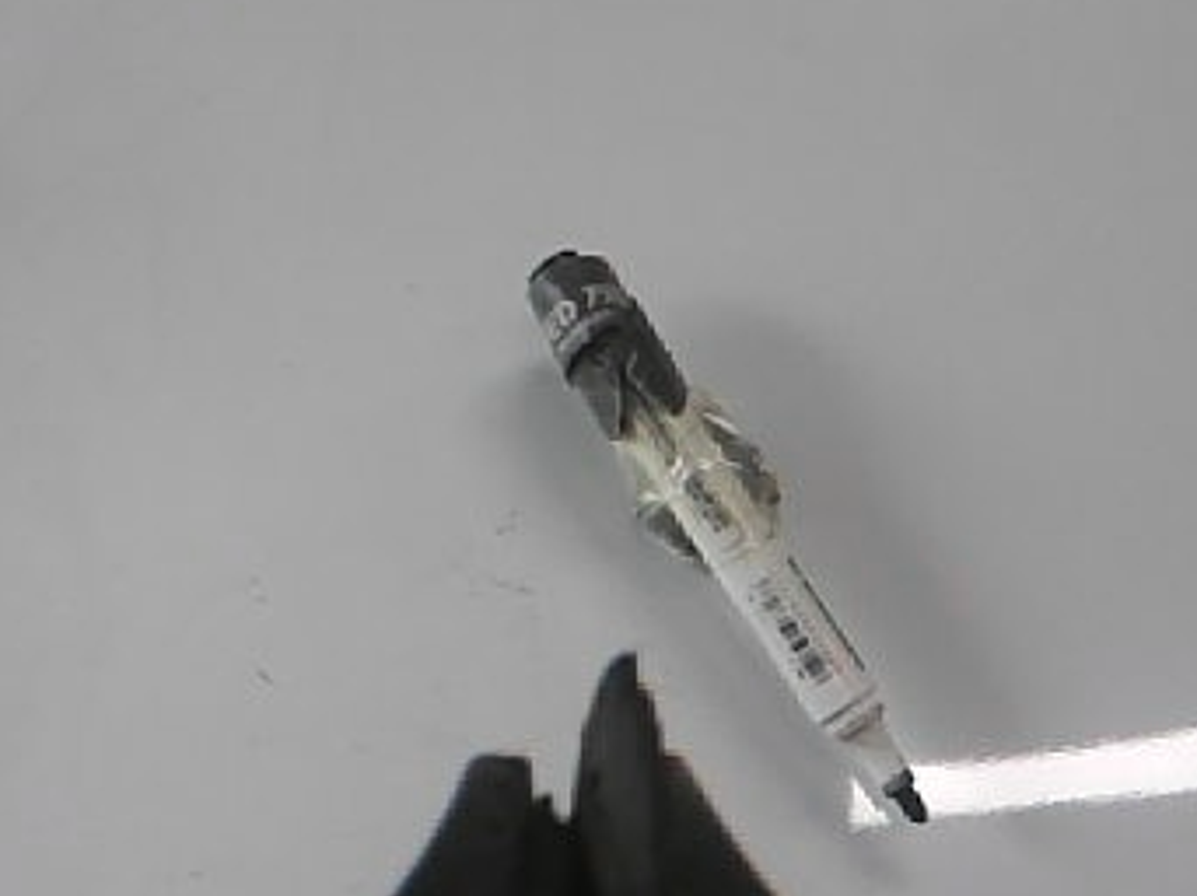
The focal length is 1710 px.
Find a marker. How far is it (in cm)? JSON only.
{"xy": [708, 495], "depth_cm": 35.1}
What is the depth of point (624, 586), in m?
0.37
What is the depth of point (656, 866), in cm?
10.3
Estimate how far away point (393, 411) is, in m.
0.39
